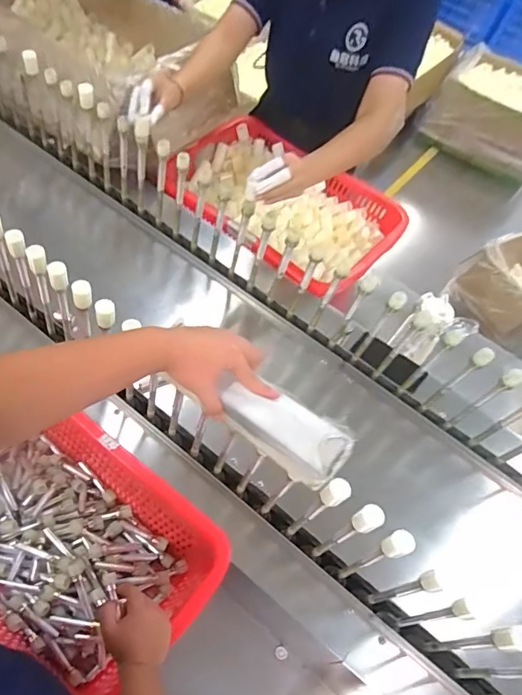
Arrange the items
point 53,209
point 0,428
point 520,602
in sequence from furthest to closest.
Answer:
1. point 53,209
2. point 520,602
3. point 0,428

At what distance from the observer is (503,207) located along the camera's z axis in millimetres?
2577

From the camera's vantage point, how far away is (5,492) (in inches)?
29.09

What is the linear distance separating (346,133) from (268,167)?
8.01 inches

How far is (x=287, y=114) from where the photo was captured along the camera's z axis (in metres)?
1.215

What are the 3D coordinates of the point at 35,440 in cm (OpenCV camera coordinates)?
(-43.5, 18.2, 83.1)

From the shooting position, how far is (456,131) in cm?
256.9

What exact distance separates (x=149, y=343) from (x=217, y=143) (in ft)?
2.843

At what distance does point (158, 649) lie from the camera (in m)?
0.546

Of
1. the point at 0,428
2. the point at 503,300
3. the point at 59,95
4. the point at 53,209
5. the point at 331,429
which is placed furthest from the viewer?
the point at 503,300

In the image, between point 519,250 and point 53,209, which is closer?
point 53,209

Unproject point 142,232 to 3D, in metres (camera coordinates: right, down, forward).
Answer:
(-0.267, -0.230, 1.048)

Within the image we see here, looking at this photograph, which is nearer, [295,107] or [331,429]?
[331,429]

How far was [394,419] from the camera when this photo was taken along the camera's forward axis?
991 millimetres

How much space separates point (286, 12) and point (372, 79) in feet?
0.777

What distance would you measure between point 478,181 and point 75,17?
1.966 m

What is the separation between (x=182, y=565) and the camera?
0.784 metres

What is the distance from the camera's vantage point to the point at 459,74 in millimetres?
2492

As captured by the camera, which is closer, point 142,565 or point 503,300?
point 142,565

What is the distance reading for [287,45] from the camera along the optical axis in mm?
1150

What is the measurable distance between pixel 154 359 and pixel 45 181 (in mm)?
781

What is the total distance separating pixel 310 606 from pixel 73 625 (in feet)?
1.241

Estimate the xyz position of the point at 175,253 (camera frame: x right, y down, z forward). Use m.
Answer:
(-0.192, -0.180, 1.027)
